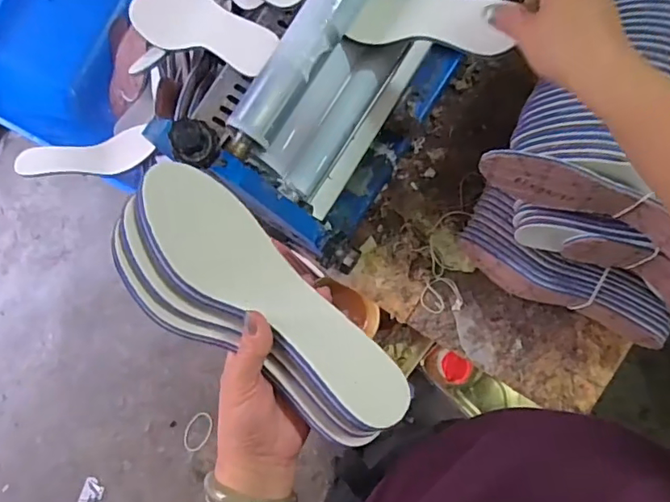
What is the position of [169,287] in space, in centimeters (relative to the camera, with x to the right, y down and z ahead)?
(-11.6, 2.6, 36.7)

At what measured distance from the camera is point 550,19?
0.391 meters

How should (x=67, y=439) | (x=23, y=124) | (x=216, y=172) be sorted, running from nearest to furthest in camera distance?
(x=216, y=172), (x=23, y=124), (x=67, y=439)

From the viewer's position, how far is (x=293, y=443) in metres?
0.388

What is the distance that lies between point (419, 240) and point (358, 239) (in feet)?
0.254

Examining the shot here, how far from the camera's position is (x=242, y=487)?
37.5 cm

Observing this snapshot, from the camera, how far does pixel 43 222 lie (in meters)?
1.510

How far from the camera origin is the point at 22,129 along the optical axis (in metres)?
0.890

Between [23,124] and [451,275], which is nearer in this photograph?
[451,275]

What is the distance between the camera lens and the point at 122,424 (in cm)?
138.8

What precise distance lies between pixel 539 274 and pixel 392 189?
21.2 centimetres

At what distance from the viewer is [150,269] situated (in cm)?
36.4

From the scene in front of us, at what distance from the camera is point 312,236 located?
21.13 inches

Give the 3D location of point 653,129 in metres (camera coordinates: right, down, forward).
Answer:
(0.197, -0.075, 0.340)

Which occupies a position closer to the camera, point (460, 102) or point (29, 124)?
point (460, 102)

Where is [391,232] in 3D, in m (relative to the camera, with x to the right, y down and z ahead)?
(0.072, -0.024, 0.690)

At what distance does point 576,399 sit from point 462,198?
10.87 inches

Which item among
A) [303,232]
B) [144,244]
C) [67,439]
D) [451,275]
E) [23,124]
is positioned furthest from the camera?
[67,439]

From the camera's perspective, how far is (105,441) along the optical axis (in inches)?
53.91

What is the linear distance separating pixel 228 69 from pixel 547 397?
1.768 ft

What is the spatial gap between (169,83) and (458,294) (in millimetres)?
482

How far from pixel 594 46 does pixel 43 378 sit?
1522 millimetres

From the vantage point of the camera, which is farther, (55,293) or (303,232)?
(55,293)
